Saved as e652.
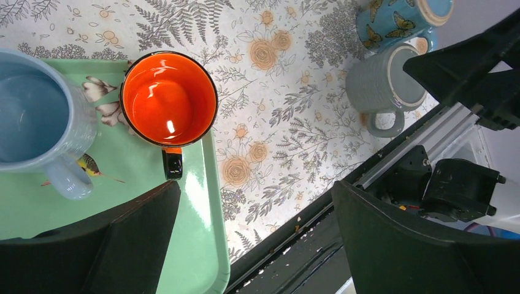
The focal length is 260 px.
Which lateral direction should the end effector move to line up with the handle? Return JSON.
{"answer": "left"}
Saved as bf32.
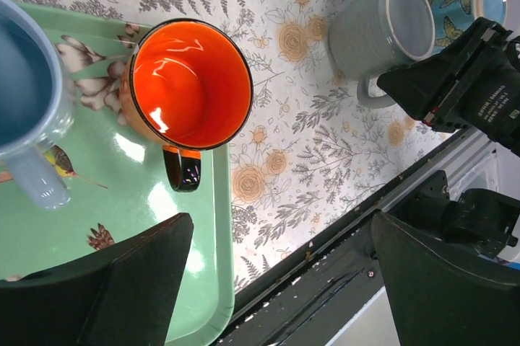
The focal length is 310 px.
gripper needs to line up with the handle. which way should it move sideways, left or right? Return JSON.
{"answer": "left"}
